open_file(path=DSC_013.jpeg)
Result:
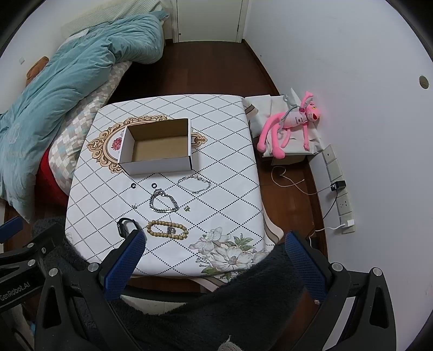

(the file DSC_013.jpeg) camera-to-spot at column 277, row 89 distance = 113.3 centimeters
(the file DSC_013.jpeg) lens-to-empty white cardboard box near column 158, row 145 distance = 45.0 centimeters
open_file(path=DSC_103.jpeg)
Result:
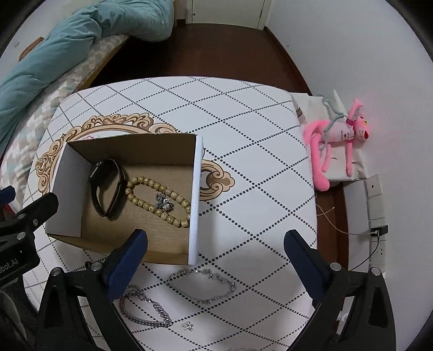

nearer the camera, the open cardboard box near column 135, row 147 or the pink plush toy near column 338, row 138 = the open cardboard box
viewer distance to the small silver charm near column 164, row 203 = 19.8 centimeters
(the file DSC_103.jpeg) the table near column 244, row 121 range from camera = 25.2 centimeters
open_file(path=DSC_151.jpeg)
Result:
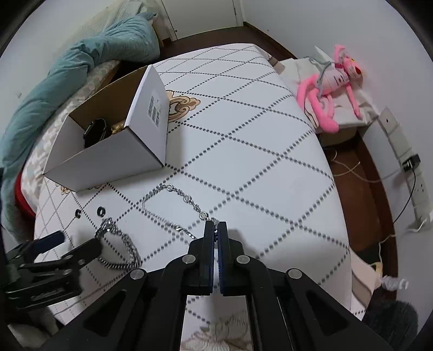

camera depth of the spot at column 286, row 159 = 15.3 centimeters
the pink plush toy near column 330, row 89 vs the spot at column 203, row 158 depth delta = 28.0 centimeters
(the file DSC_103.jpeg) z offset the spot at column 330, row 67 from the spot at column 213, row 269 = 39.9 centimeters
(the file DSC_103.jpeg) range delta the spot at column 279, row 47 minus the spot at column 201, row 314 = 95.6 centimeters
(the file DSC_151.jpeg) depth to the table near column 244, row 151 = 16.6 centimeters
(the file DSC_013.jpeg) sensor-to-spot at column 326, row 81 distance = 58.0 centimeters
